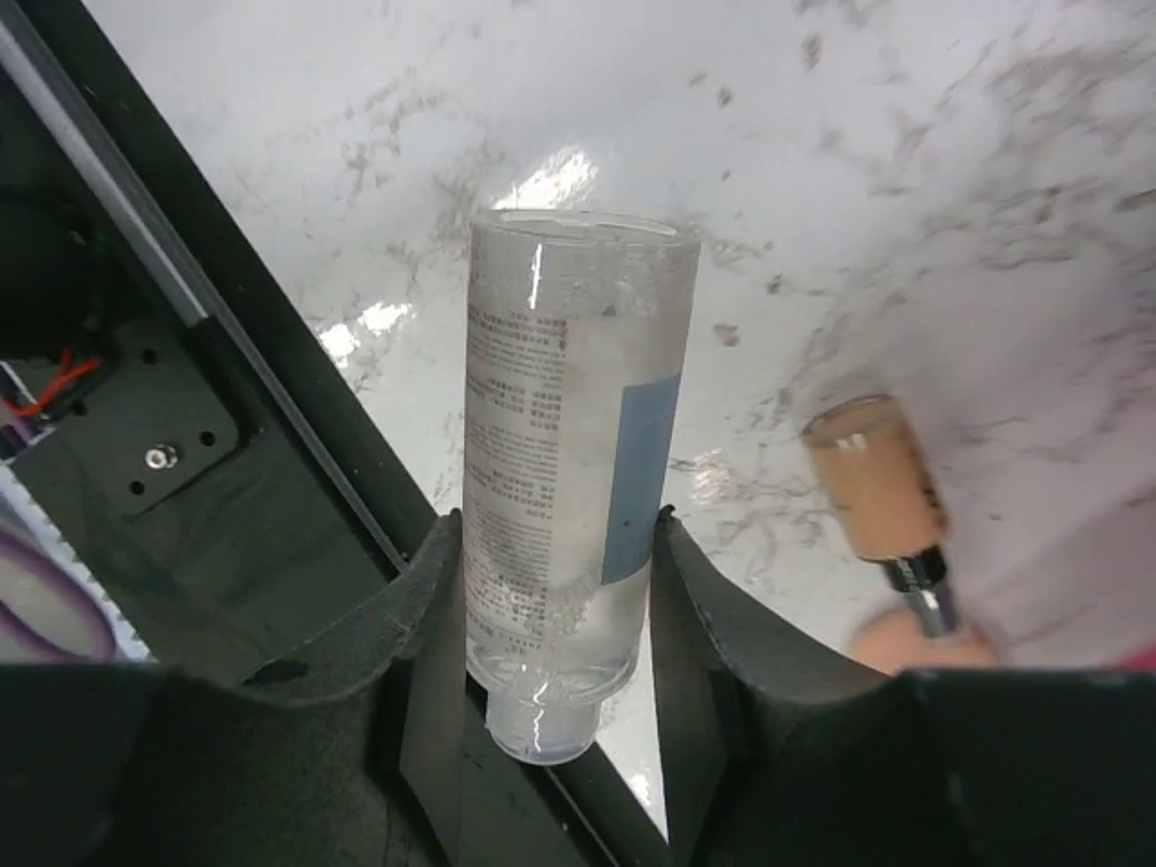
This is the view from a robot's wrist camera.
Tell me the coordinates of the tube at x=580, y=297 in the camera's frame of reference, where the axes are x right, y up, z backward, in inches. (0.0, 0.8, -4.2)
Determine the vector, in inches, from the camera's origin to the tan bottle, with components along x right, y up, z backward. (3.9, -0.2, -9.6)
